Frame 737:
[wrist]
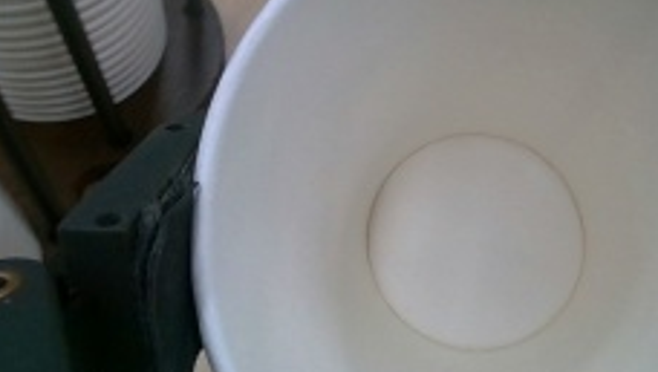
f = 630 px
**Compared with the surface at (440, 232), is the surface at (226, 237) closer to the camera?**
Yes.

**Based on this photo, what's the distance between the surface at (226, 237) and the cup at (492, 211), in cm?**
Approximately 5.6 centimeters.

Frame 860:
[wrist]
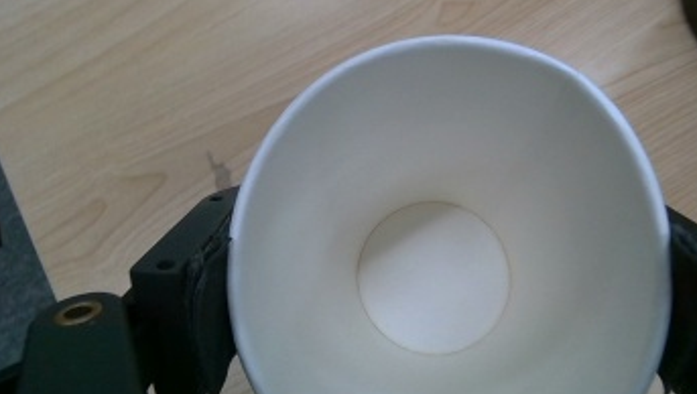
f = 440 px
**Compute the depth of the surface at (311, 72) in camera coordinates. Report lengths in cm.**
Approximately 19.6 centimeters.

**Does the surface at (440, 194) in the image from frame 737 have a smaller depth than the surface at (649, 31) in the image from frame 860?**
Yes.

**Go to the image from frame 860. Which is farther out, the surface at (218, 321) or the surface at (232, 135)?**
The surface at (232, 135).

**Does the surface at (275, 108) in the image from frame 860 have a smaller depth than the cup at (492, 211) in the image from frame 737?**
No.

